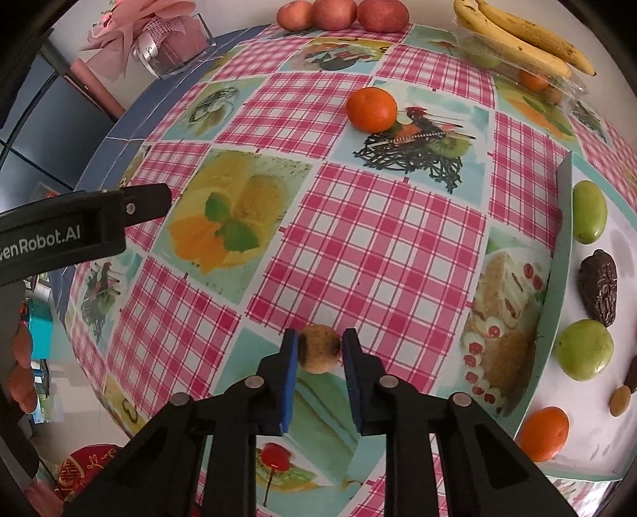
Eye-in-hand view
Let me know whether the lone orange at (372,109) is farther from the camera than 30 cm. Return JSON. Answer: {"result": false}
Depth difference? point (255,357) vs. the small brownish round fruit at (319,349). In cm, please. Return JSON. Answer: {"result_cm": 2.4}
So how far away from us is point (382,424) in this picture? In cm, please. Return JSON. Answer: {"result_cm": 6.5}
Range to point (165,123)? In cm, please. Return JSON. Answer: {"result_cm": 25.1}
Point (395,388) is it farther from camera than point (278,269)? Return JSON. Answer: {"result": false}
